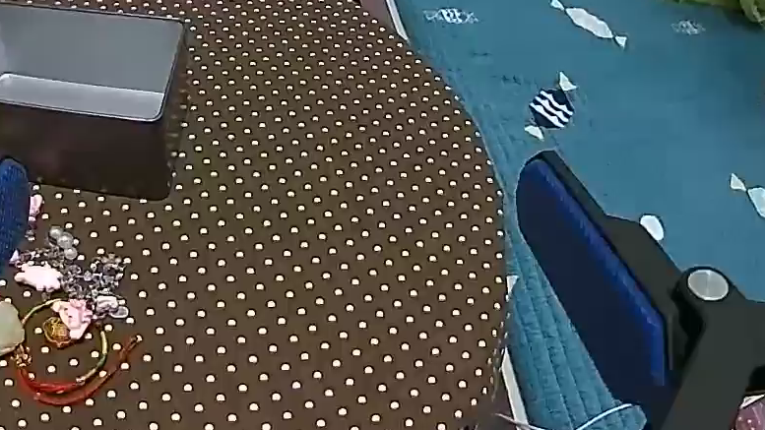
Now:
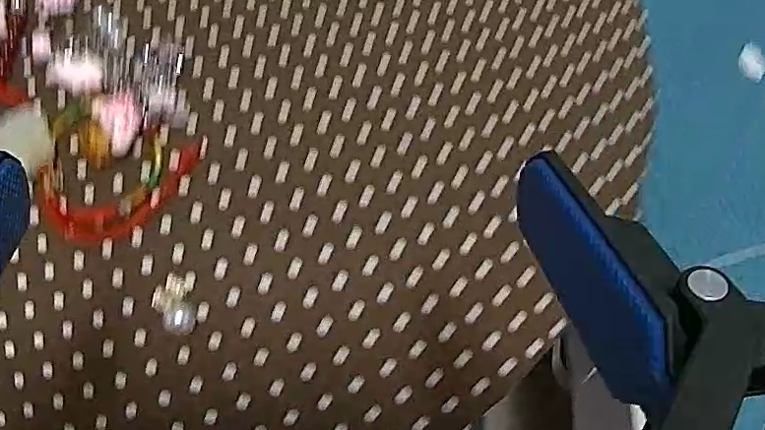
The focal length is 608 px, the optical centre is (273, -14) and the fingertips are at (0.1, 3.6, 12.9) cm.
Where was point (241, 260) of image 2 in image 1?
[169, 419]
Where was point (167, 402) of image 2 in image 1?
out of view
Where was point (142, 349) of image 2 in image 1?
out of view
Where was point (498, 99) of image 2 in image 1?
[384, 299]
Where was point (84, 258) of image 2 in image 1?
[49, 416]
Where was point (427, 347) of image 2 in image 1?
out of view
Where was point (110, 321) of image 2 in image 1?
out of view
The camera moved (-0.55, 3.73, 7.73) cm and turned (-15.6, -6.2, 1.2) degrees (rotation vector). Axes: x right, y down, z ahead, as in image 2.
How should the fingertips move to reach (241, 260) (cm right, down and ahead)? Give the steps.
Match in image 1: (169, 419)
Lens distortion: too large to triangulate
Depth: about 21.0 cm
Right of the camera: about -1.2 cm
Down from the camera: about 10.2 cm
Offset = (right, down, depth) - fingertips = (-1.2, 10.2, 21.0) - (0.1, 3.6, 12.9) = (-1.3, 6.6, 8.1) cm
Is that point where the fingertips would close? no
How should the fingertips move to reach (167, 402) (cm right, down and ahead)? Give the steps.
Match in image 1: out of view, so can't triangulate
Depth: about 17.3 cm
Right of the camera: about -3.7 cm
Down from the camera: about 14.5 cm
Offset = (right, down, depth) - fingertips = (-3.7, 14.5, 17.3) - (0.1, 3.6, 12.9) = (-3.8, 10.9, 4.4) cm
Is that point where the fingertips would close? no
